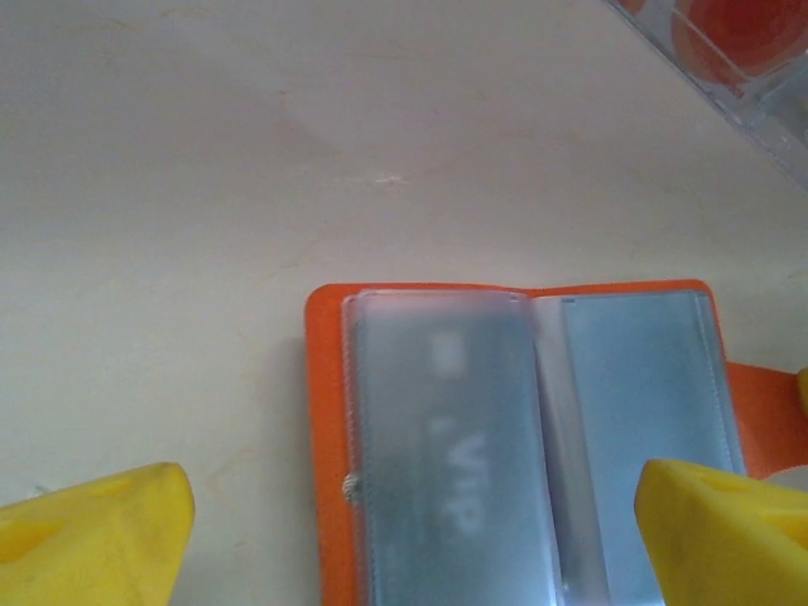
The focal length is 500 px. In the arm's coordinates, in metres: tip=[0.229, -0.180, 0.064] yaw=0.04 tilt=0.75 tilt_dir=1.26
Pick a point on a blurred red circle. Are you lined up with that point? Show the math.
Blurred red circle: pixel (739, 30)
Where the gripper would land, going straight down: (386, 477)
Offset right in the image ≈ 0.143 m
Offset up in the image ≈ 0.160 m
Image right, in the arm's axes = (cos(yaw), sin(yaw)) = (cos(0.04), sin(0.04)) = (0.999, 0.040)
Image up, in the arm's axes = (-sin(yaw), cos(yaw)) = (-0.040, 0.999)
Move = offset right × image right + offset up × image up = 0.143 × (0.999, 0.040) + 0.160 × (-0.040, 0.999) = (0.136, 0.166) m
Target = tip + move = (0.229, -0.180) + (0.136, 0.166) = (0.365, -0.014) m
Length of the move = √(0.136² + 0.166²) = 0.215 m
Lined up (within 0.02 m)? 0.215 ≥ 0.02, so no
